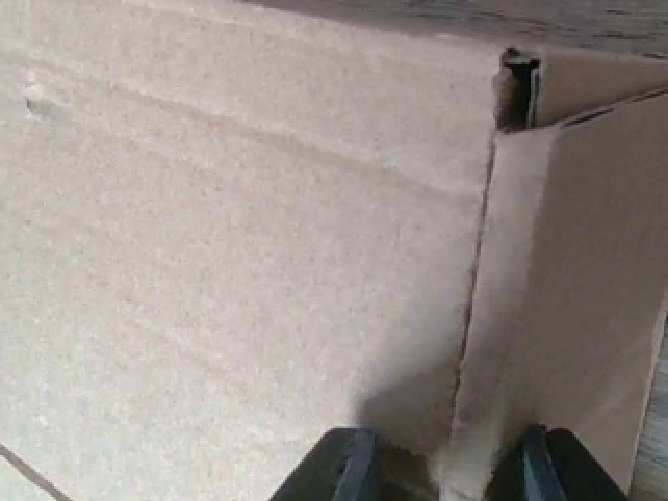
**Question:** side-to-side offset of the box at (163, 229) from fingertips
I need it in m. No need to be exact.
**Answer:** Something like 0.04 m to the left.

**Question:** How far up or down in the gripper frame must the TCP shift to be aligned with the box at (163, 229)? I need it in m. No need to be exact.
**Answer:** Move the gripper 0.02 m up.

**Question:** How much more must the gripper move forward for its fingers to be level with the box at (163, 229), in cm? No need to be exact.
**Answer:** 2 cm or so.

